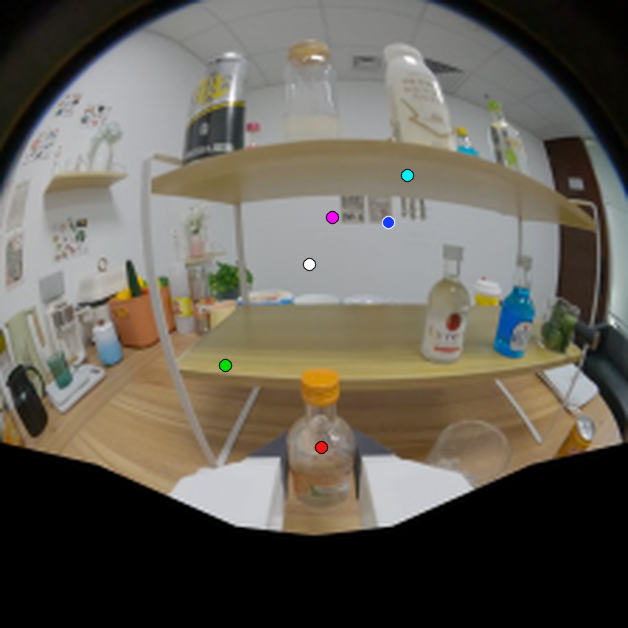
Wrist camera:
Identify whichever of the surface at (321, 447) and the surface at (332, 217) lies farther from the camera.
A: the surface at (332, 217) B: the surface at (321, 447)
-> A
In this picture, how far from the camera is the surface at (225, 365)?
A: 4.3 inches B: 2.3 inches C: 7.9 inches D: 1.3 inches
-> C
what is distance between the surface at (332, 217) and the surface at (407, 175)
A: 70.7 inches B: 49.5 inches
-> A
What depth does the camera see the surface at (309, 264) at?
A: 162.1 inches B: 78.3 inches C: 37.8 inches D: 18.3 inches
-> B
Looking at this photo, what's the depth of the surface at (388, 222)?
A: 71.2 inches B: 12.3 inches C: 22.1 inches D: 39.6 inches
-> A
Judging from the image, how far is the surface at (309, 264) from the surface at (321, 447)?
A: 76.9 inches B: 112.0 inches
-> A
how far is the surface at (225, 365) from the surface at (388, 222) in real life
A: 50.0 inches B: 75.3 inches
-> B
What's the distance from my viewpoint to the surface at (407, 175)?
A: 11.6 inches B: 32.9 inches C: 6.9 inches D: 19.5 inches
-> C
